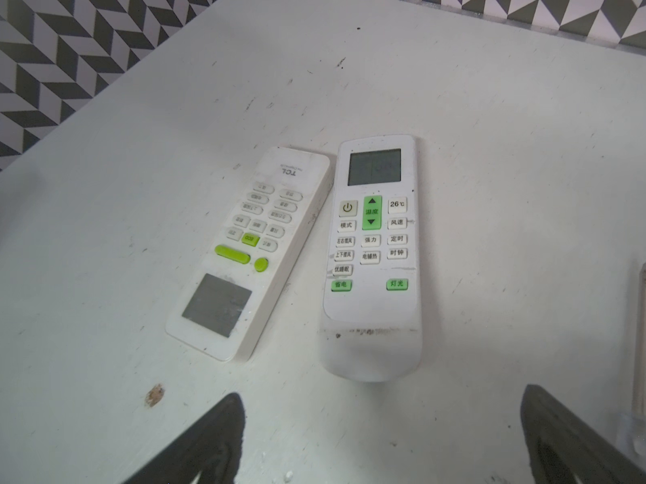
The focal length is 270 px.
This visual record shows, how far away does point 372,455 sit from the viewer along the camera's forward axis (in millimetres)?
121

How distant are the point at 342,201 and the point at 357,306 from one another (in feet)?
0.224

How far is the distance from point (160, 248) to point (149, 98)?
19.6 cm

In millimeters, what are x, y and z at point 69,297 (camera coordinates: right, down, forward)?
(-181, 39, 233)

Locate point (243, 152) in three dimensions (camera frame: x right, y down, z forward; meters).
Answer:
(-0.065, -0.071, 0.249)

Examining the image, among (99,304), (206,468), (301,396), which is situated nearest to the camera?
(206,468)

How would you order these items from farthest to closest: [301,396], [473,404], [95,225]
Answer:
[95,225] → [301,396] → [473,404]

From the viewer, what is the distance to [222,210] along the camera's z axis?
22.5 centimetres

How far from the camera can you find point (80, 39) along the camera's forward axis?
39.3 cm

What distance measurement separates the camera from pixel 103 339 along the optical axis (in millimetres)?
205

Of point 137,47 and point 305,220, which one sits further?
point 137,47

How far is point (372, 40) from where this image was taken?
274mm

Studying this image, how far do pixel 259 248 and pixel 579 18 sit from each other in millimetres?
305

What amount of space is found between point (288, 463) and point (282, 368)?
42 mm

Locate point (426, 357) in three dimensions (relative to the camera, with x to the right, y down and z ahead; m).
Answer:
(0.054, 0.057, 0.131)

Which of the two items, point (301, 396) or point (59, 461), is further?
point (59, 461)

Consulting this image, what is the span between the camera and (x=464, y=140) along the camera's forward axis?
0.607ft

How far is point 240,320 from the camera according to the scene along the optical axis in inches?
6.52

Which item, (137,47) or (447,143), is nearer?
(447,143)

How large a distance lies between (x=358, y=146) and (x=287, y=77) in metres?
0.135

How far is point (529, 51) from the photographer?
0.685ft

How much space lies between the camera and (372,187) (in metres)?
0.177

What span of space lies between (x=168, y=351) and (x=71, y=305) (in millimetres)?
97
